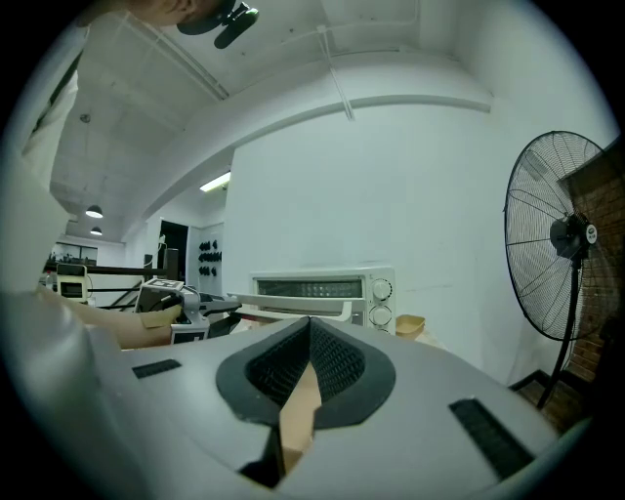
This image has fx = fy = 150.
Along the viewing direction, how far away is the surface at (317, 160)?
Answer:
Estimated at 0.811 metres.
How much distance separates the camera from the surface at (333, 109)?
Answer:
The depth is 0.819 metres.
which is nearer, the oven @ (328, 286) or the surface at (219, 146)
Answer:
The oven @ (328, 286) is closer to the camera.
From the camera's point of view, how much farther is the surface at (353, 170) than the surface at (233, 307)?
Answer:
That's about 0.485 metres.
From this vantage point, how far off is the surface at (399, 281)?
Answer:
Its depth is about 0.619 metres.
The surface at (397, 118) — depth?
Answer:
Its depth is about 0.686 metres.
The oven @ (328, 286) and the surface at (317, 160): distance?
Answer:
0.757 metres
